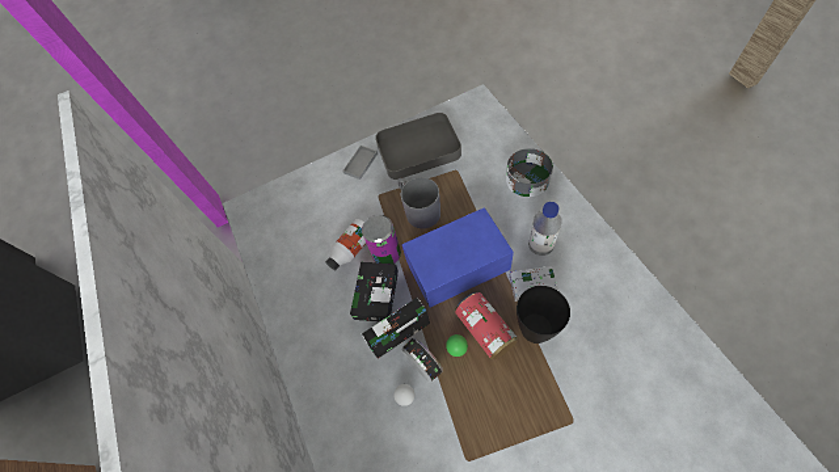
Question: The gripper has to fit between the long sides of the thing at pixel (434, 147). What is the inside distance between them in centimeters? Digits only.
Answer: 14.1

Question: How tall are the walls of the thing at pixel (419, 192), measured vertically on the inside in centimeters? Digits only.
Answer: 8.5

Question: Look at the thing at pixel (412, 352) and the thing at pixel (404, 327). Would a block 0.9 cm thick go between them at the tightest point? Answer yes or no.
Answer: yes

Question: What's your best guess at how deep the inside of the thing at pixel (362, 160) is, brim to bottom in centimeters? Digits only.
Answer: 0.9

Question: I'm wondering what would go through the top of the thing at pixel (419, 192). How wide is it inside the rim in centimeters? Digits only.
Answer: 8.2

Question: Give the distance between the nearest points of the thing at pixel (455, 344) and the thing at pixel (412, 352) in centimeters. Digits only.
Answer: 3.2

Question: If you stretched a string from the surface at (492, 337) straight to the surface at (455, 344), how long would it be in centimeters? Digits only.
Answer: 7.3

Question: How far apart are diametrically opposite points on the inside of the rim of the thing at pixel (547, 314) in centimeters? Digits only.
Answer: 9.2

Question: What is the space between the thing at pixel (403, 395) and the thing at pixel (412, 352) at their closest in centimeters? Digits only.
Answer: 2.9

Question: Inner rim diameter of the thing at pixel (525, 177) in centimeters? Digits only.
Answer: 10.2

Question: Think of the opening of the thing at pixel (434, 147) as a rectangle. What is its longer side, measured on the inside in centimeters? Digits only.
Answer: 19.2

